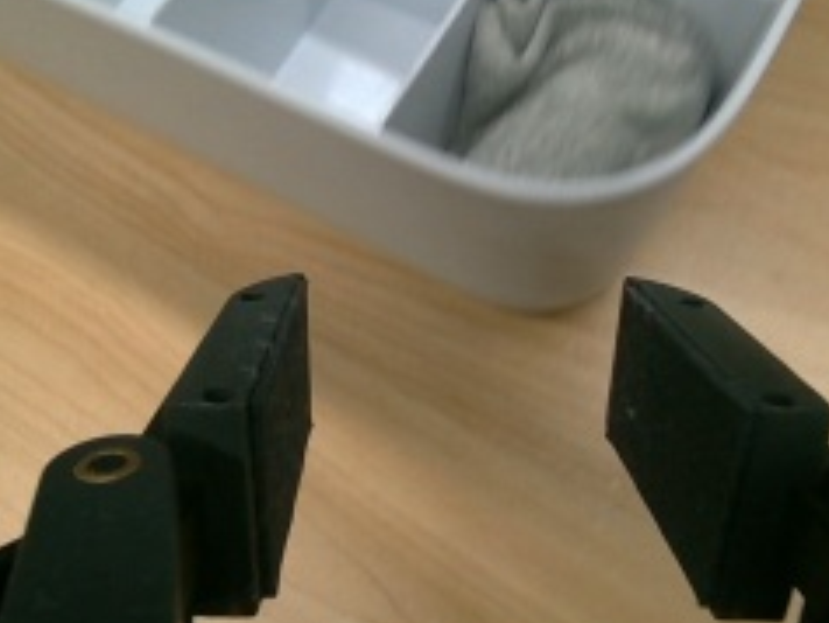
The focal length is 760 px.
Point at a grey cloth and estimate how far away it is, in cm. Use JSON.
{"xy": [589, 75], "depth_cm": 17.3}
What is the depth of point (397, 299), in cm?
20.5
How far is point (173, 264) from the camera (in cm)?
21.5
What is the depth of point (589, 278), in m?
0.173
